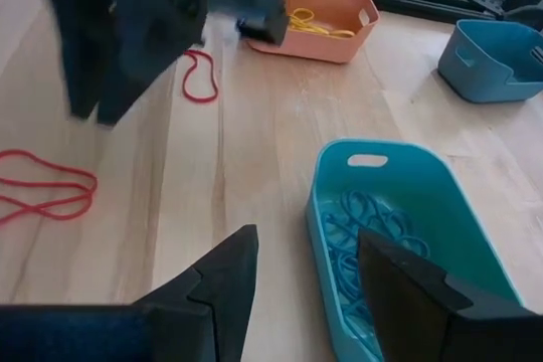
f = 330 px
Q: For lining up with the teal basket seen at x=408, y=184, which lateral direction is correct for the gripper?
A: right
Q: Is the straight-line distance from the robot's fingertips to the darker blue basket seen at x=484, y=73 at most 50 centimeters? True or false?
A: true
Q: Judging by depth from the camera, is the teal basket seen at x=408, y=184 closer or farther than the darker blue basket seen at x=484, y=73?
A: closer
